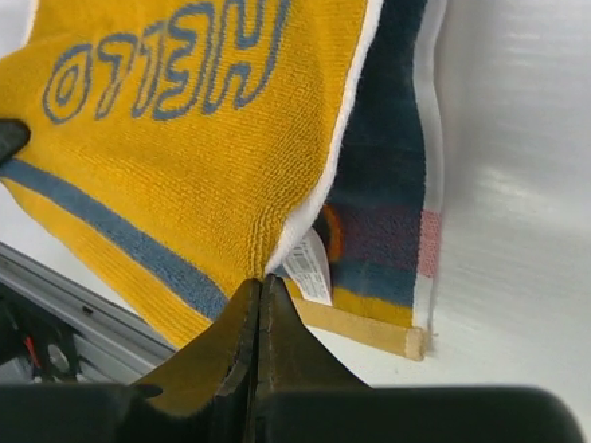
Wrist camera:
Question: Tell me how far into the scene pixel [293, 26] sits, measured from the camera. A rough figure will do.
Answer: 17 cm

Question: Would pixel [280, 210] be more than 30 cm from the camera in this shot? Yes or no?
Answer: No

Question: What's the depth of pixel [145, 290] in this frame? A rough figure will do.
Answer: 19 cm

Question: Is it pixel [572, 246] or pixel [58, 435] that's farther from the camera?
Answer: Pixel [572, 246]

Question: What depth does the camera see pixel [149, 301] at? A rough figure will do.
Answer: 19 cm

